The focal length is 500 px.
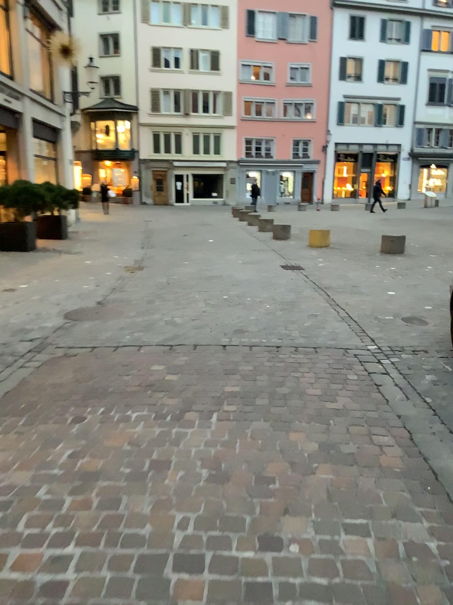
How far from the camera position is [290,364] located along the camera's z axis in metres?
3.96

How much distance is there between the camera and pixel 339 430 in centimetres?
286

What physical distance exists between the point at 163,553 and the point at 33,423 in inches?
59.4

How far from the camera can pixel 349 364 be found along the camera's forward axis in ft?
13.1

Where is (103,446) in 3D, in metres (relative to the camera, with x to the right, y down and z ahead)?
(-0.65, 0.80, 2.67)

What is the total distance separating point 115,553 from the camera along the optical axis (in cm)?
185

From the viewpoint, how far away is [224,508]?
6.95 ft

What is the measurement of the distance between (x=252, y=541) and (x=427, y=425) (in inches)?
59.5

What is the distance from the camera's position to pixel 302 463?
8.20ft

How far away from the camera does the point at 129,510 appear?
211 centimetres

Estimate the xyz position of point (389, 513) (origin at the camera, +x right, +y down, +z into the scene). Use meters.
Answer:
(0.69, 0.92, 2.12)

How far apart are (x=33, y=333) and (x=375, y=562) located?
388 cm

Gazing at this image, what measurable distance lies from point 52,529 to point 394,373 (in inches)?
106

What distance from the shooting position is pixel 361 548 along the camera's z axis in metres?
1.89

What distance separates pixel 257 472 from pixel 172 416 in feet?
2.61

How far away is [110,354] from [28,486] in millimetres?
1964

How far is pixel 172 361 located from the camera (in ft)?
13.2

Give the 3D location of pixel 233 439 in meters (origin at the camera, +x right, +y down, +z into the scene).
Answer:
(0.04, 0.78, 2.73)
